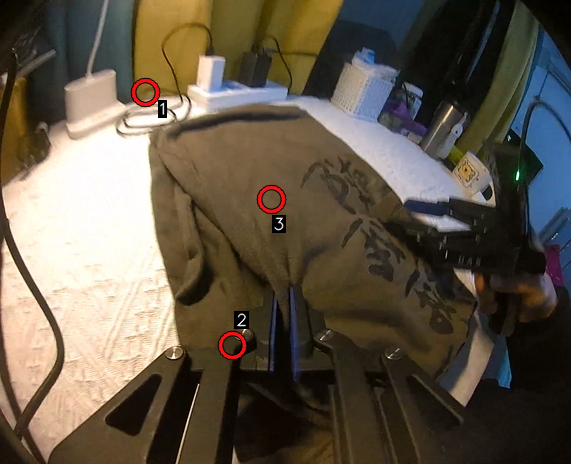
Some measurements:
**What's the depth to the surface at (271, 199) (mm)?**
The camera is separated from the surface at (271, 199) by 169 mm.

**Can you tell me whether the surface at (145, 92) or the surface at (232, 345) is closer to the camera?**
Of the two, the surface at (145, 92) and the surface at (232, 345), the one nearest the camera is the surface at (232, 345).

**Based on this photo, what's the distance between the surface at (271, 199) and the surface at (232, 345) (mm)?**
The distance from the surface at (271, 199) to the surface at (232, 345) is 119 mm.

